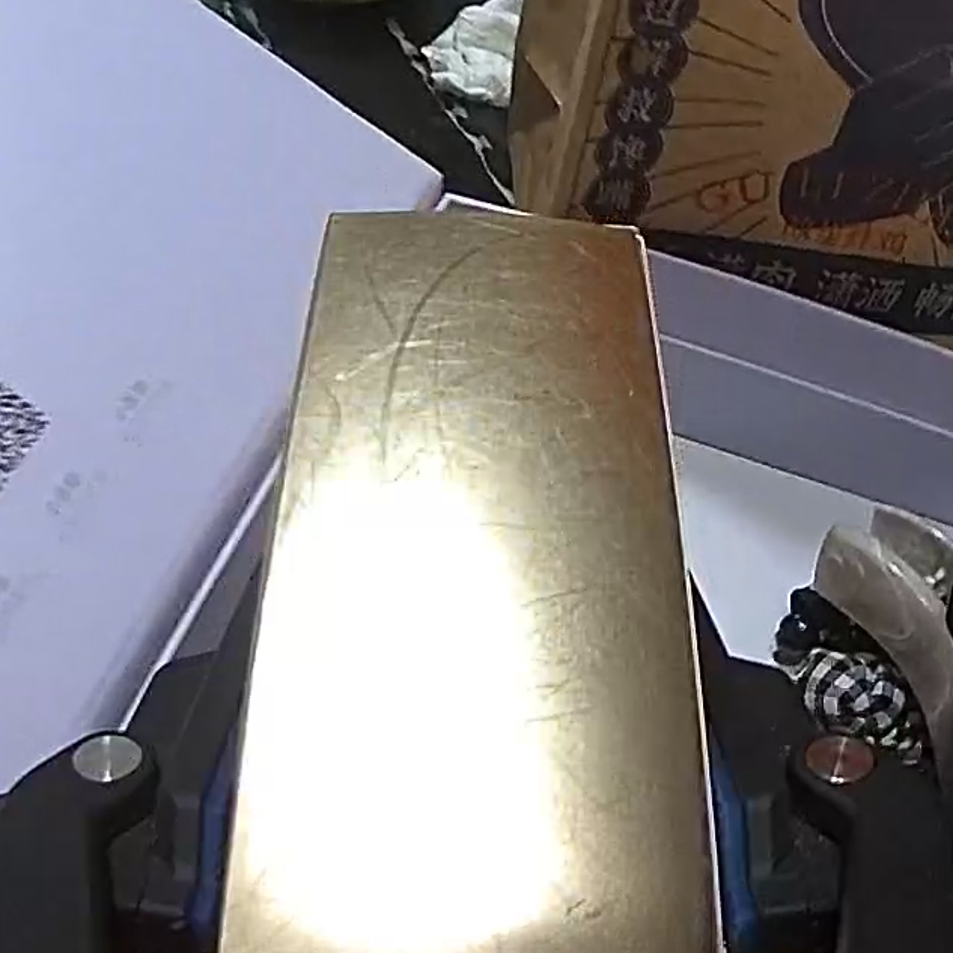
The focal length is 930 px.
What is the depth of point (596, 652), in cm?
8.4
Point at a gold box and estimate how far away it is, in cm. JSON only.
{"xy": [470, 795], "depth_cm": 7.4}
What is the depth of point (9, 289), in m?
0.15
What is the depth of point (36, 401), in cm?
14.0
